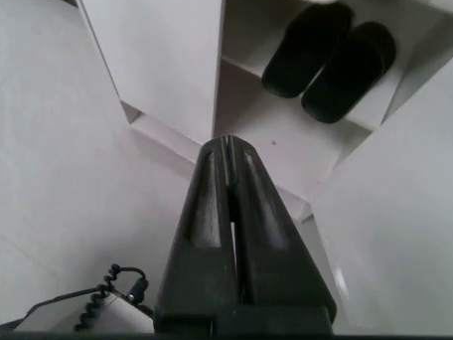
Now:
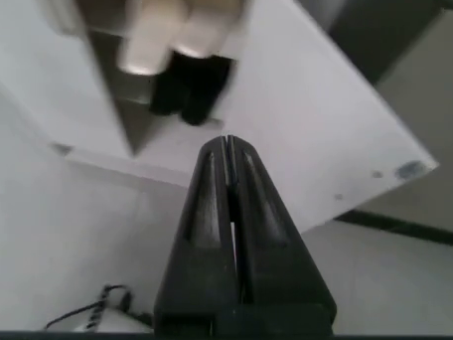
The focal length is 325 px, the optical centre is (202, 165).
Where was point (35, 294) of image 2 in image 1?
[55, 269]
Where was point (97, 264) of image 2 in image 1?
[133, 257]
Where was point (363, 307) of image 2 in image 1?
out of view
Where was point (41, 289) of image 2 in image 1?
[63, 265]
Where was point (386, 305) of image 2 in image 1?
out of view
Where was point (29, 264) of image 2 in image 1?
[59, 232]
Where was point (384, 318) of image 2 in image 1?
out of view
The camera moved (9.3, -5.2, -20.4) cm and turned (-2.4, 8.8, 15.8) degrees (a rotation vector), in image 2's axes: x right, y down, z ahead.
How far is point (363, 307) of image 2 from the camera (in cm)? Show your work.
Match in image 1: out of view, so can't triangulate
Depth by eye ~ 102.5 cm
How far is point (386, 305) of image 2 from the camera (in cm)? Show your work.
Match in image 1: out of view, so can't triangulate
Depth by eye ~ 102.9 cm
